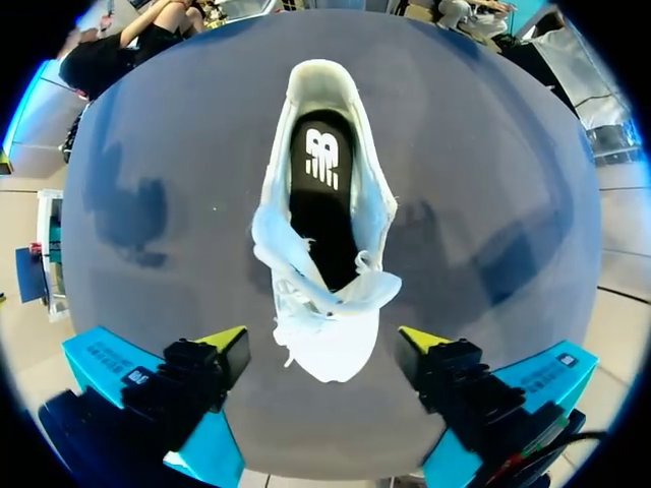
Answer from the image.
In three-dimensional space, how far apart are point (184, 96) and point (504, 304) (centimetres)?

~59 centimetres

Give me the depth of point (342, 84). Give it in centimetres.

12 centimetres from the camera.

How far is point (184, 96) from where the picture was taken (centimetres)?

22 centimetres, roughly.

